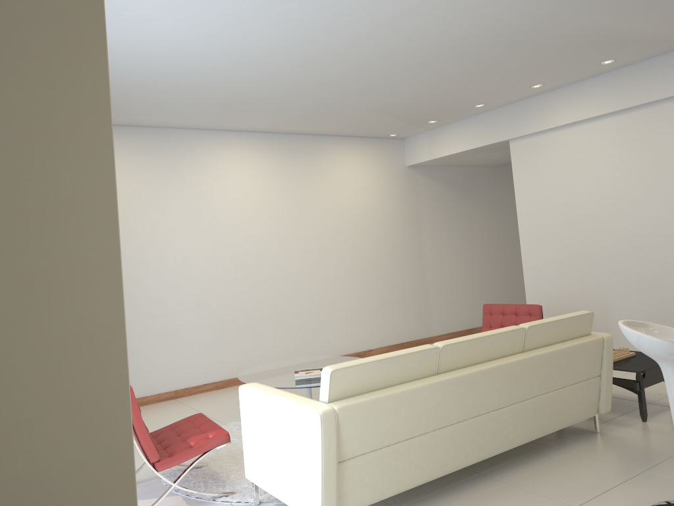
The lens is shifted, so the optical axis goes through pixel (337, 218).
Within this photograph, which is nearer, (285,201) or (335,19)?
(335,19)

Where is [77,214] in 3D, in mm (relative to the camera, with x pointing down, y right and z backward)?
(-6, -410, -923)

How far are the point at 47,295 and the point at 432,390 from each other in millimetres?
2740

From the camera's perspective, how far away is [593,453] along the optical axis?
397cm

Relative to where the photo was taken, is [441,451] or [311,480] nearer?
[311,480]

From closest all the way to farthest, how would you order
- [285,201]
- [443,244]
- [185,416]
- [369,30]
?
[369,30] → [185,416] → [285,201] → [443,244]

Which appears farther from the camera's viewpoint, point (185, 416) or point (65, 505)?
point (185, 416)

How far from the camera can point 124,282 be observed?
21.5ft

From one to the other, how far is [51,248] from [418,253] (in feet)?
27.4

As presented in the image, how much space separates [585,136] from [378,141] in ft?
10.2

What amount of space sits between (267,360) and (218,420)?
1.80m

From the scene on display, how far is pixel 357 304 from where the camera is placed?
830 cm

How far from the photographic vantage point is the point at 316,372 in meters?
5.25

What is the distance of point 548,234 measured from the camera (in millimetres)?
7099

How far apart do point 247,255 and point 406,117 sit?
2731 millimetres

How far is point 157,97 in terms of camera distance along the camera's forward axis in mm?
5772

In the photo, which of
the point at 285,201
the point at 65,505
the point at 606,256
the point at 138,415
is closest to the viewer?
the point at 65,505

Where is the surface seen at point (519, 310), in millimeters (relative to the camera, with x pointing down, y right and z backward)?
(952, 1889, -6027)

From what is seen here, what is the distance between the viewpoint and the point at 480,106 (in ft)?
24.1

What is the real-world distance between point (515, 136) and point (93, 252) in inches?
277

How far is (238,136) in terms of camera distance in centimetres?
752

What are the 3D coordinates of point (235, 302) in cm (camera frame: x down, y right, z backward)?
(105, -126, -728)

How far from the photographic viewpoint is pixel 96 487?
0.90 metres
